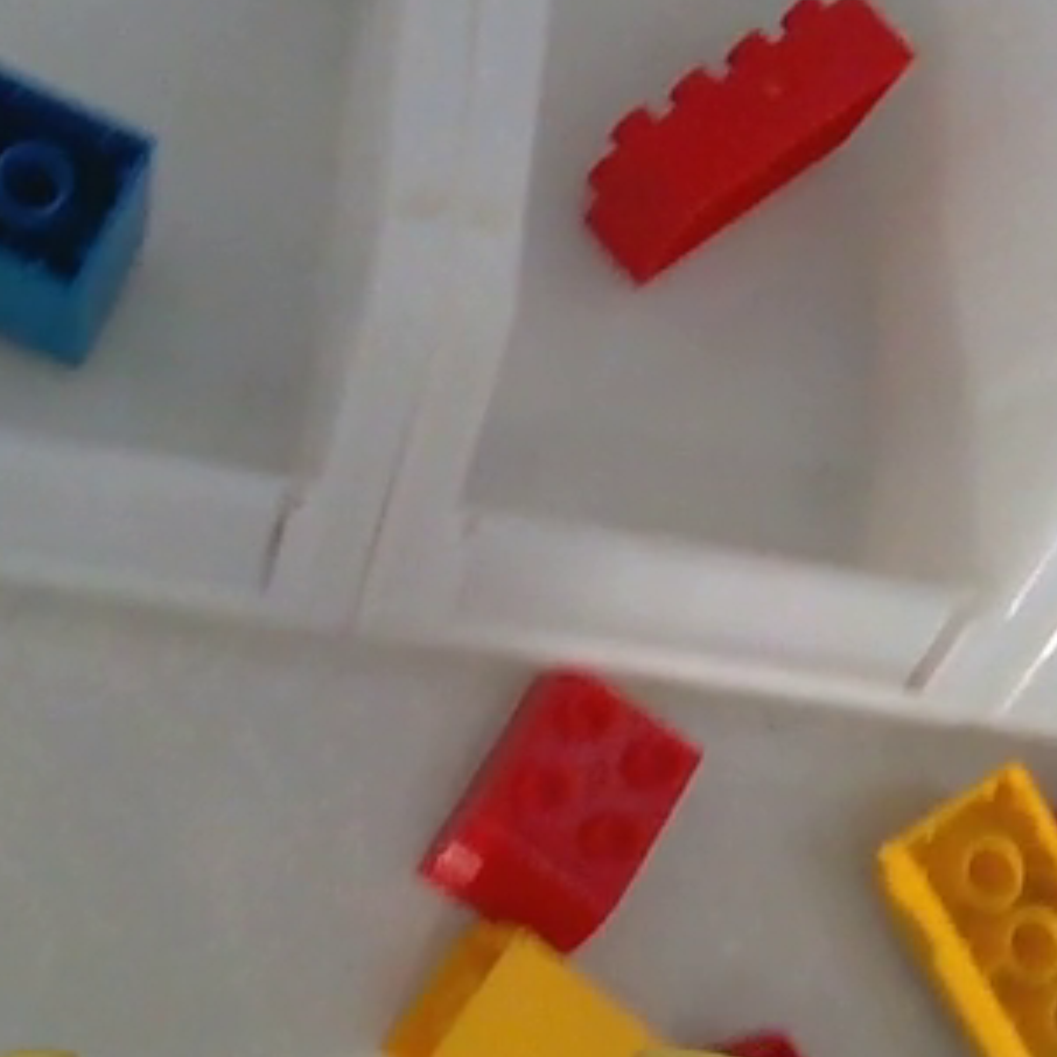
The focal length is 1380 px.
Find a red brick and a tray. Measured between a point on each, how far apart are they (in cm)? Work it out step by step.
Red brick: pixel (747, 131), depth ≈ 26.4 cm
Tray: pixel (400, 288), depth ≈ 20.0 cm
Offset in the image plane ≈ 8.3 cm
Depth offset = 26.4 - 20.0 = 6.4 cm
Distance = sqrt(offset in the image plane^2 + depth offset^2) = sqrt(8.3^2 + 6.4^2) = 10.5 cm
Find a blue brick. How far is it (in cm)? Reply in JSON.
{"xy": [29, 208], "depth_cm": 23.7}
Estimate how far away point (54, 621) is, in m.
0.260
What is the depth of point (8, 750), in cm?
25.5
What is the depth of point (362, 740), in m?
0.267
